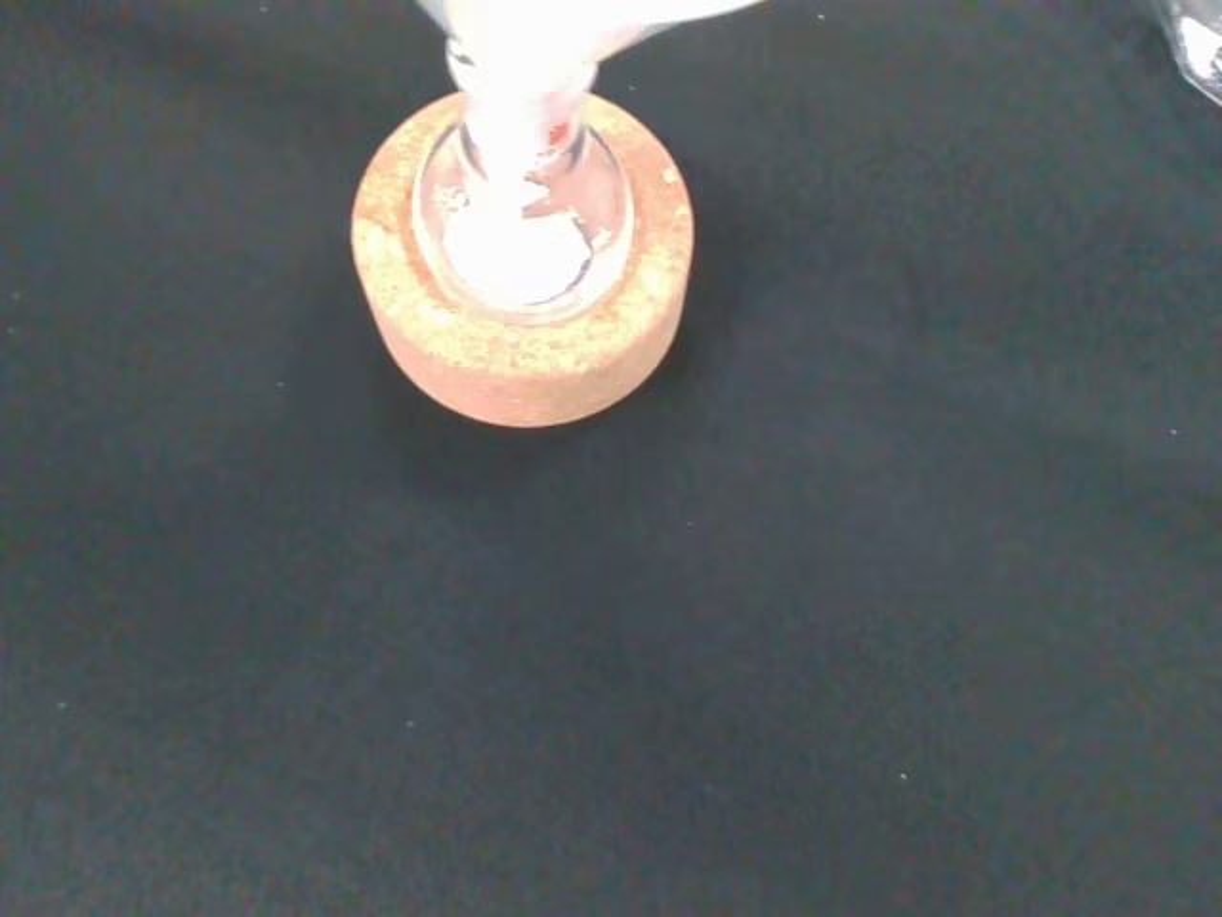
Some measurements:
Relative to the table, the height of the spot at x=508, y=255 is 4.0 centimetres.
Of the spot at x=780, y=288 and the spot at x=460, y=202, the spot at x=460, y=202 is higher.
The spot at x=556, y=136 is 7.3 centimetres above the table.
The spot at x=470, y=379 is 2.2 centimetres above the table.
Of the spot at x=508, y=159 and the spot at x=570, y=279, the spot at x=508, y=159 is higher.
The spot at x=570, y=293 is 3.2 centimetres above the table.
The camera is 26.9 centimetres above the table.
